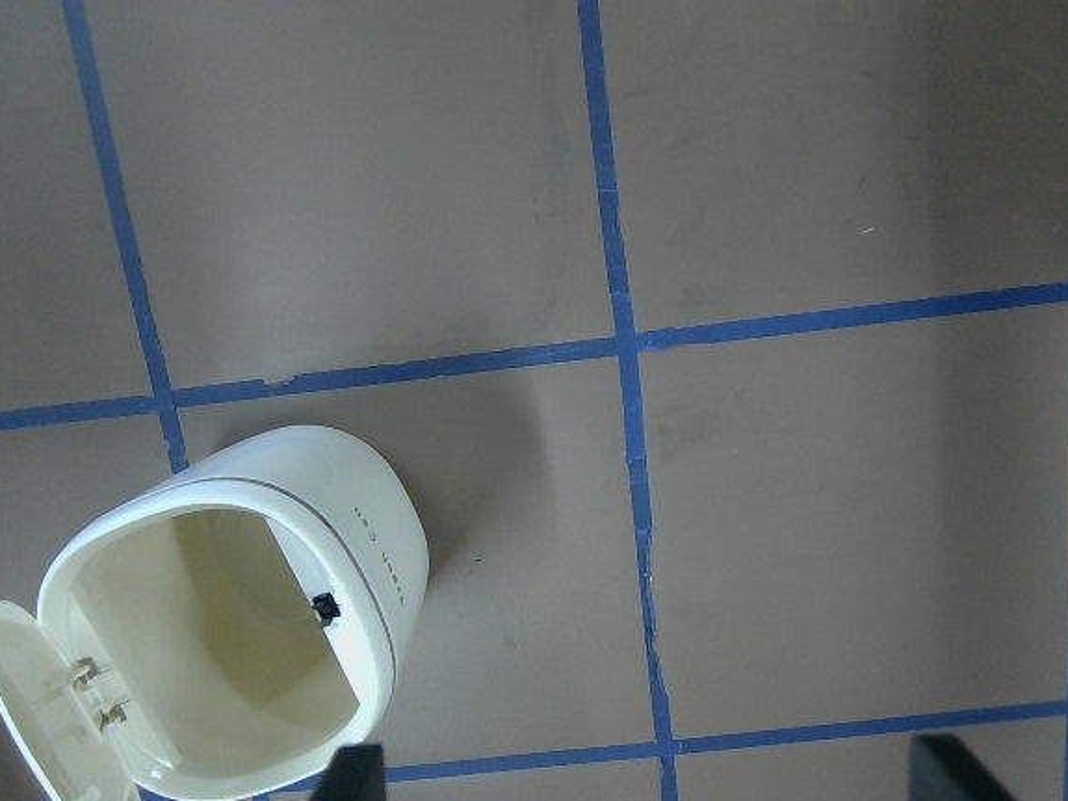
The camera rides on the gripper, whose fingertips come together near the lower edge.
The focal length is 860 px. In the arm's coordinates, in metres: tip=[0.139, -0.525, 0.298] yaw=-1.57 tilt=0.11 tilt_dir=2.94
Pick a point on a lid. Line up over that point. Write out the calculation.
Lid: at (77, 762)
Going straight down, the gripper lands at: (614, 441)
Error right in the image ≈ -0.202 m
Error up in the image ≈ -0.084 m
Image right, in the arm's axes = (cos(yaw), sin(yaw)) = (cos(-1.57), sin(-1.57)) = (0.001, -1.000)
Image up, in the arm's axes = (-sin(yaw), cos(yaw)) = (1.000, 0.001)
Move = error right · image right + error up · image up = -0.202 · (0.001, -1.000) + (-0.084) · (1.000, 0.001) = (-0.084, 0.202) m
Goal = tip + move = (0.139, -0.525) + (-0.084, 0.202) = (0.055, -0.323) m
Length of the move = √((-0.084)² + 0.202²) = 0.219 m
Lined up before the move (within 0.02 m)? 0.219 ≥ 0.02, so no
